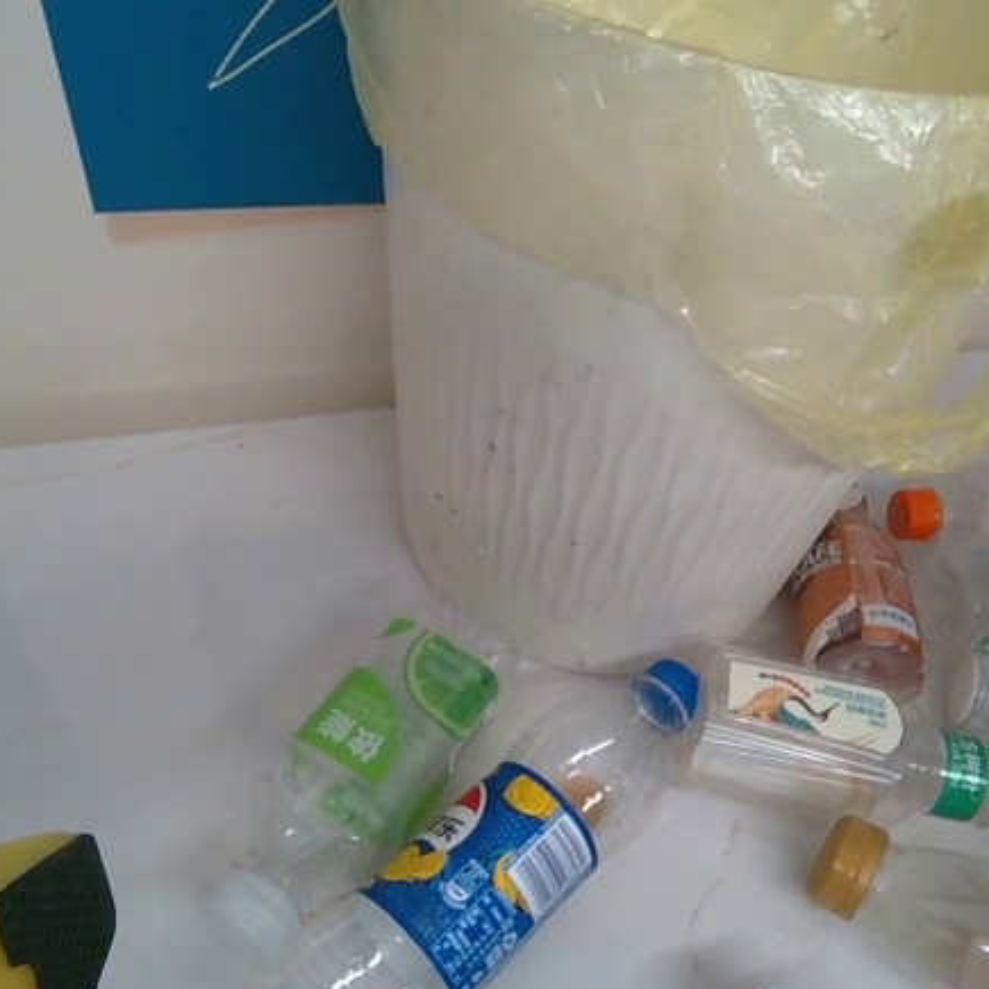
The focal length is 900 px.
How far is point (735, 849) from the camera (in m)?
0.40
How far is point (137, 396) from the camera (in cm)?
50.5
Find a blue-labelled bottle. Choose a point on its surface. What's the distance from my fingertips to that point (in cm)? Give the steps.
Where the fingertips would meet: pixel (550, 877), depth ≈ 9.4 cm
Blue-labelled bottle: pixel (467, 887), depth ≈ 31.2 cm
Forward = object depth − fingertip depth = 31.2 − 9.4 = 21.8 cm
Right of the fingertips ≈ -2.6 cm
Down from the fingertips ≈ 8.5 cm
Straight-line distance = √(forward² + right² + down²) = √(21.8² + (-2.6)² + 8.5²) = 23.5 cm
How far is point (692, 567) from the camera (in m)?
0.37
